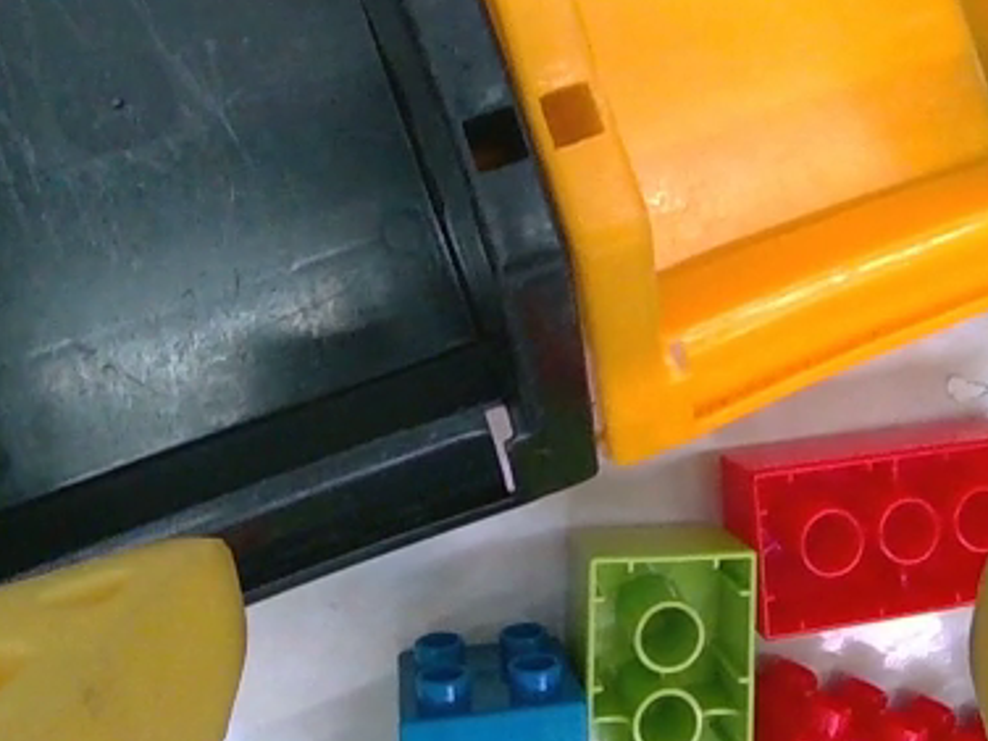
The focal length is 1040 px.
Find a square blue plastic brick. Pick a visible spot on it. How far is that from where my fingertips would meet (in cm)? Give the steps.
Where the fingertips would meet: at (608, 598), depth ≈ 9.4 cm
Square blue plastic brick: at (492, 713), depth ≈ 17.3 cm
Ahead = object depth - fingertip depth = 17.3 - 9.4 = 7.9 cm
Right of the fingertips ≈ -1.9 cm
Down from the fingertips ≈ 4.8 cm
Total distance = √(ahead² + right² + down²) = √(7.9² + (-1.9)² + 4.8²) = 9.4 cm
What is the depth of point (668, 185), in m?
0.209
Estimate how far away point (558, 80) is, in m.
0.128
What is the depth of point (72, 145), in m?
0.189
